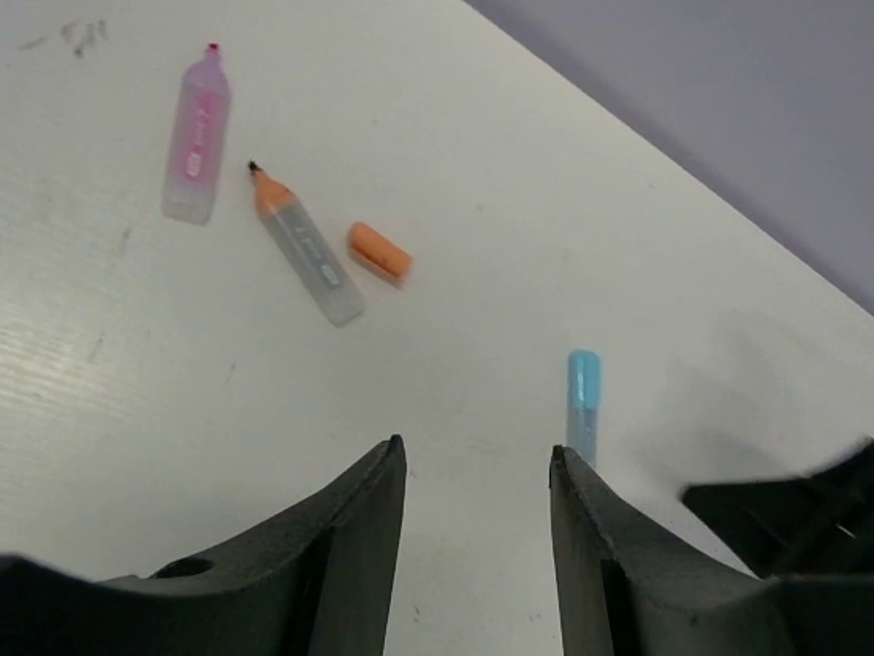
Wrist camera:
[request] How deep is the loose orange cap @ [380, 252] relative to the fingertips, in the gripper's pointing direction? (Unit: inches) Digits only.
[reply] 8.8
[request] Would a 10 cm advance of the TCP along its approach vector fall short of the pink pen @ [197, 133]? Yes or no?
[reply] yes
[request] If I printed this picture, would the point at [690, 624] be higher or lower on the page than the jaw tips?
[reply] lower
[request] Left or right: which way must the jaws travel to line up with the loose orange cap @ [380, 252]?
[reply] left
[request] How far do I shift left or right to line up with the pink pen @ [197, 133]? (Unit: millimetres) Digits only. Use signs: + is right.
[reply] -165
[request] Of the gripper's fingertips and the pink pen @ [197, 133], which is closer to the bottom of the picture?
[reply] the gripper's fingertips
